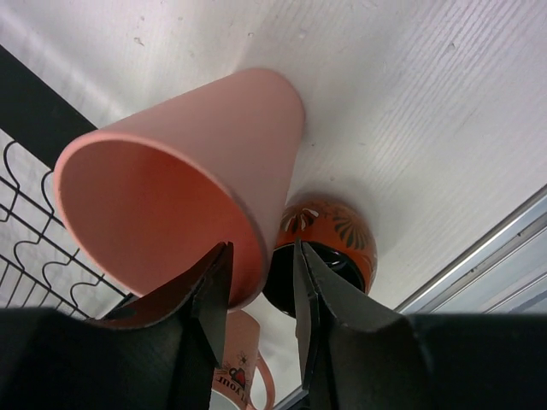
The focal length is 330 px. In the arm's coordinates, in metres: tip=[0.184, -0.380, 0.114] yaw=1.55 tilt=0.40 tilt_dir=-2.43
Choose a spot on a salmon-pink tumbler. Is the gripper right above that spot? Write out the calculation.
Salmon-pink tumbler: pixel (171, 179)
Going straight down, the gripper lands at: (260, 262)
Gap right in the image: about -0.049 m
Gap up in the image: about 0.028 m
Image right, in the arm's axes = (cos(yaw), sin(yaw)) = (cos(1.55), sin(1.55)) = (0.021, 1.000)
Image up, in the arm's axes = (-sin(yaw), cos(yaw)) = (-1.000, 0.021)
Move = gap right * image right + gap up * image up = -0.049 * (0.021, 1.000) + 0.028 * (-1.000, 0.021) = (-0.029, -0.048) m
Target = tip + move = (0.184, -0.380) + (-0.029, -0.048) = (0.155, -0.428) m
Distance to move = sqrt((-0.029)^2 + (-0.048)^2) = 0.056 m
Lined up (within 0.02 m)? 0.056 >= 0.02, so no
